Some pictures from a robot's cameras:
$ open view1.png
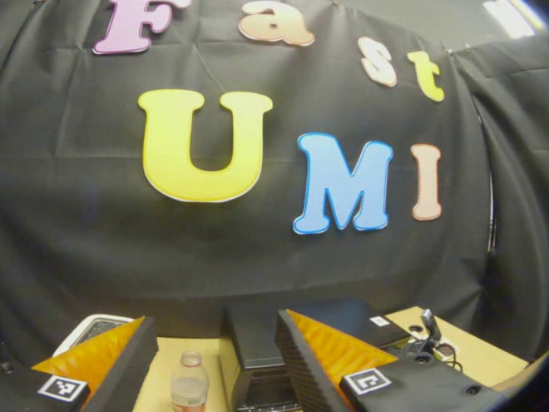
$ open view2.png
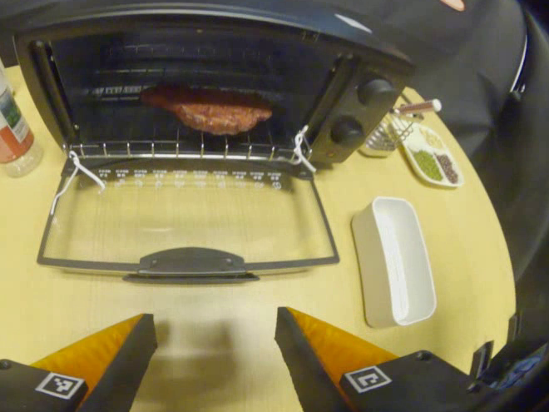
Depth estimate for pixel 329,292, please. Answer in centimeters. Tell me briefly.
Maybe 27.1 cm.
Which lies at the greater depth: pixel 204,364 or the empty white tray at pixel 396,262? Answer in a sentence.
The empty white tray at pixel 396,262 is the farther one.
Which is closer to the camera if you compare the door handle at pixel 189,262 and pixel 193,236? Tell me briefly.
The door handle at pixel 189,262.
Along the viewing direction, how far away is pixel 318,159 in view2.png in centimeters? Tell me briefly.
32.4 cm from the camera.
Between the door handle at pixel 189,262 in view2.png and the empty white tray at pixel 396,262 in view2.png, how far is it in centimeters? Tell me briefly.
Estimated: 25.3 cm.
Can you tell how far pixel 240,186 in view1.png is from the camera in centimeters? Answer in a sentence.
It's 67.0 cm away.
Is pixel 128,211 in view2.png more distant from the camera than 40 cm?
No
